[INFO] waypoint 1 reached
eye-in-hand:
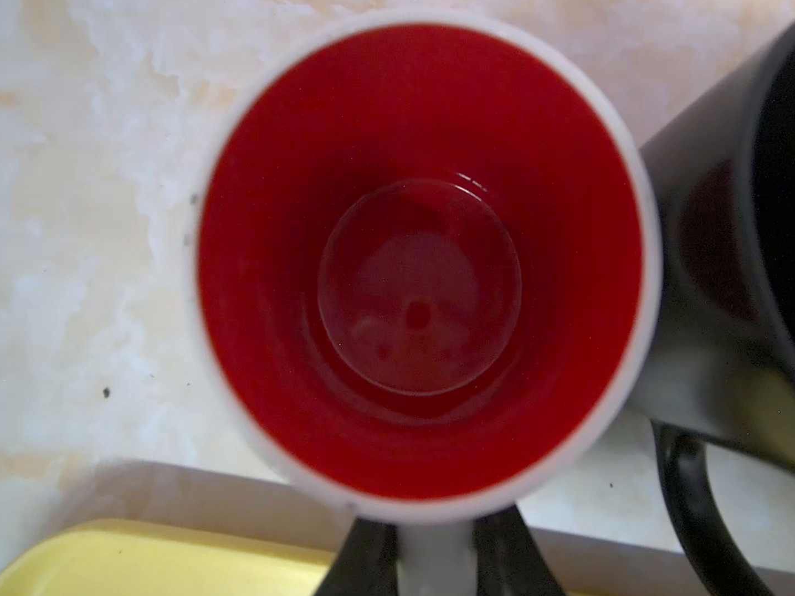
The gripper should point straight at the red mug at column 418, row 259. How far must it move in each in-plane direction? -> Adjust 0.2 inches left and 1.0 inches up.
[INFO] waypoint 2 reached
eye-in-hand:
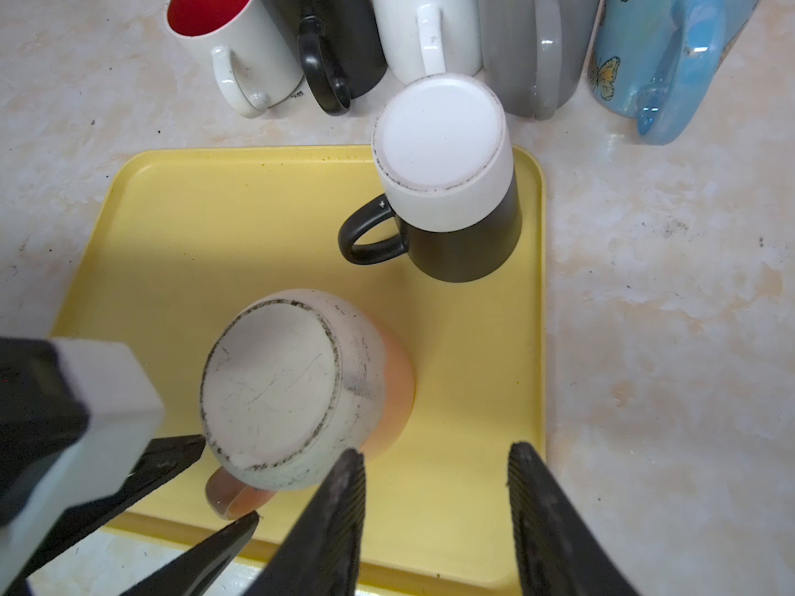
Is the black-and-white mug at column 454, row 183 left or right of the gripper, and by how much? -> From here, 0.4 inches right.
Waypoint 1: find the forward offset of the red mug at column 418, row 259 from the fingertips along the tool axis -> About 2.2 inches.
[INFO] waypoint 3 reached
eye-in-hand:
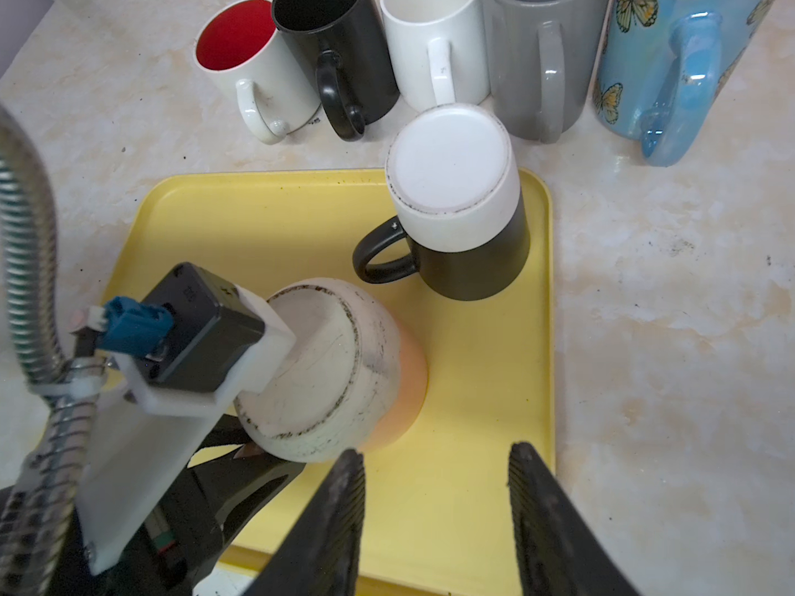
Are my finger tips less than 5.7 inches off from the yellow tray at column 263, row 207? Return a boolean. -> false
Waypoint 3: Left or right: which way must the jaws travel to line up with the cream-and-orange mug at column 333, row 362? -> Left, no doubt.
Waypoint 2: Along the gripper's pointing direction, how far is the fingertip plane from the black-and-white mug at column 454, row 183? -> The black-and-white mug at column 454, row 183 is 4.1 inches ahead.
